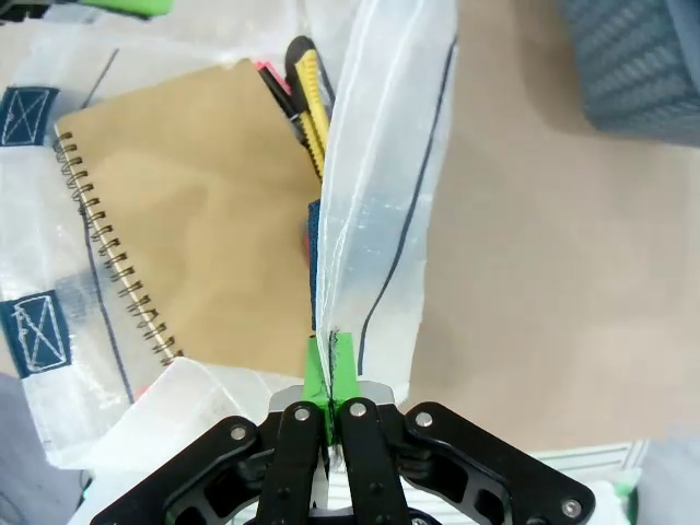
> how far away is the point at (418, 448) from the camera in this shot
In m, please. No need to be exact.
Its depth is about 0.10 meters.
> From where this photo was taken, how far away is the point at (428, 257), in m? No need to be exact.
It's 0.35 meters away.
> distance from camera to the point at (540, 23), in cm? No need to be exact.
The point at (540, 23) sits about 30 centimeters away.
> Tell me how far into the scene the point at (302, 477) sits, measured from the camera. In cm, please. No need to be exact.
Its depth is about 8 centimeters.
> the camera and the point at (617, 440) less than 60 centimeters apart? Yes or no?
yes
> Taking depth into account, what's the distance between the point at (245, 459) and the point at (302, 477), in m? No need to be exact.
Around 0.02 meters.
